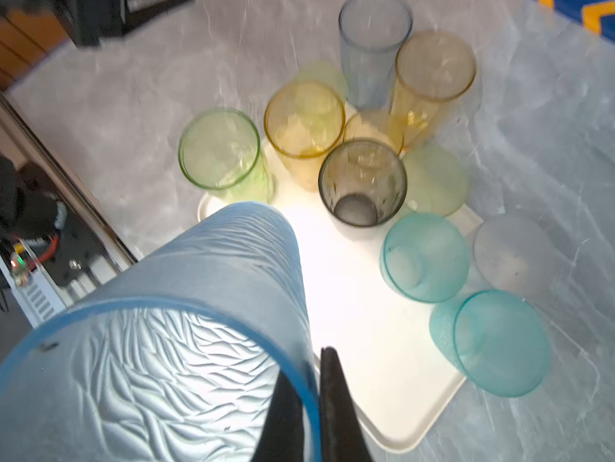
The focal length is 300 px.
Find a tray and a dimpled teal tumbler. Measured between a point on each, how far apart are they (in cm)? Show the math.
Tray: pixel (404, 381), depth ≈ 35.4 cm
Dimpled teal tumbler: pixel (487, 335), depth ≈ 26.9 cm
Difference across the image ≈ 10.2 cm
Depth difference = 35.4 - 26.9 = 8.5 cm
Distance = sqrt(difference across the image^2 + depth difference^2) = sqrt(10.2^2 + 8.5^2) = 13.3 cm
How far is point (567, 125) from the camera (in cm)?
43.9
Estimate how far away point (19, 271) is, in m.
0.42
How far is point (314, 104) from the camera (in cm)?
32.7
